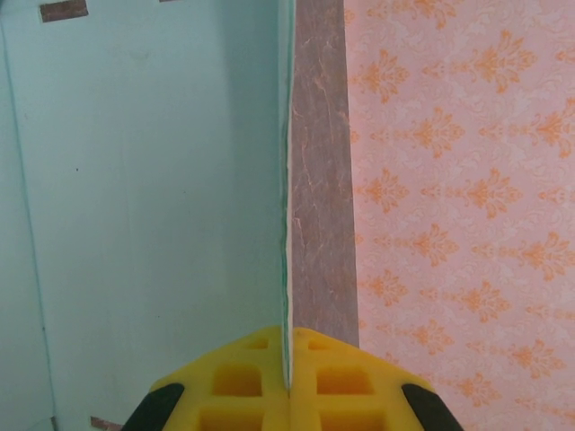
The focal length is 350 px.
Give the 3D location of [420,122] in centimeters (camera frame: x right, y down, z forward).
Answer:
(15.3, -10.7, 41.5)

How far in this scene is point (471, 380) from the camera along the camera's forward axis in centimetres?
49.0

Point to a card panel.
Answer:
(153, 197)

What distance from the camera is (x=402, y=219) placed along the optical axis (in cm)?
46.3

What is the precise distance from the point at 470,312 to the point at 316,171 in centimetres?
29.3

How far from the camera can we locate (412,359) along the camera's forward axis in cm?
52.3

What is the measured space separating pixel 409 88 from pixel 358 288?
0.287m

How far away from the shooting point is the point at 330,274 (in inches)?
15.89

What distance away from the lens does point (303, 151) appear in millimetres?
325

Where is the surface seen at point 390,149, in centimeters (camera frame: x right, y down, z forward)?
(12.5, -7.9, 44.1)

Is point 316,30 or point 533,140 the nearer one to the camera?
point 316,30

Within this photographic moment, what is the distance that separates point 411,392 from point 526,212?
1.364ft

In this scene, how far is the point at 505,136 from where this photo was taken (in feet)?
1.252

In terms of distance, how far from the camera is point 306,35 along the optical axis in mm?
319

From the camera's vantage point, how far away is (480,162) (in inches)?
15.77

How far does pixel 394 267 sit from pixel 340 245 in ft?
0.368

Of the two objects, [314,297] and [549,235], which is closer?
[314,297]

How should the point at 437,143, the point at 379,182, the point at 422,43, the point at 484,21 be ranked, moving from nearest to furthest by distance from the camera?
1. the point at 484,21
2. the point at 422,43
3. the point at 437,143
4. the point at 379,182
